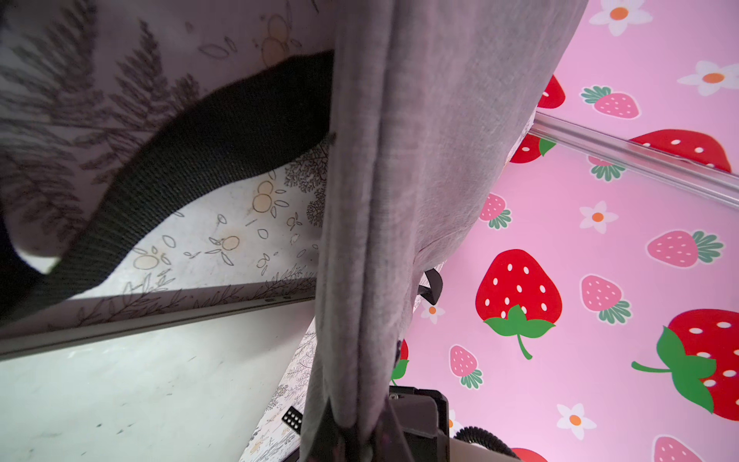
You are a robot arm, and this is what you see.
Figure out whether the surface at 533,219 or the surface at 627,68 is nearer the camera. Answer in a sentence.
The surface at 627,68 is closer to the camera.
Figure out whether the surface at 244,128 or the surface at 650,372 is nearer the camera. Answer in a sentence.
The surface at 244,128 is closer to the camera.
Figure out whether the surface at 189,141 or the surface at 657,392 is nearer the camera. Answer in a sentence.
The surface at 189,141 is closer to the camera.
